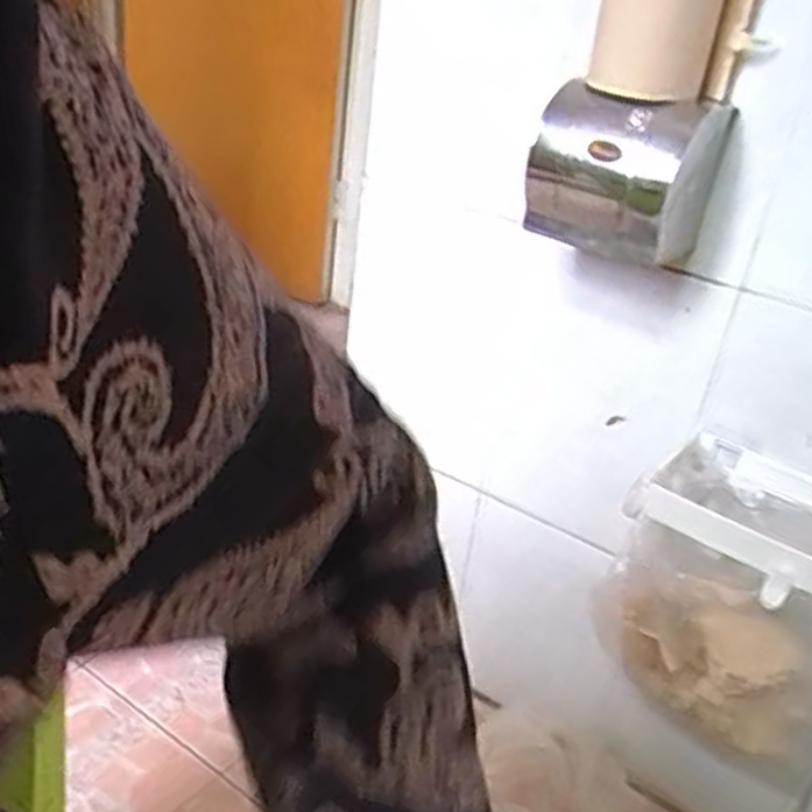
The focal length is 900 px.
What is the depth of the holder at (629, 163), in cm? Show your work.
Opposite edges: (531, 145), (712, 192)
Physical size ≈ 16.3 cm
Size in the image = sqrt((712 - 531)^2 + (192 - 145)^2) = 187 px
Depth = focal length * physical size / size in the image = 900 * 16.3 / 187 = 78.4 cm
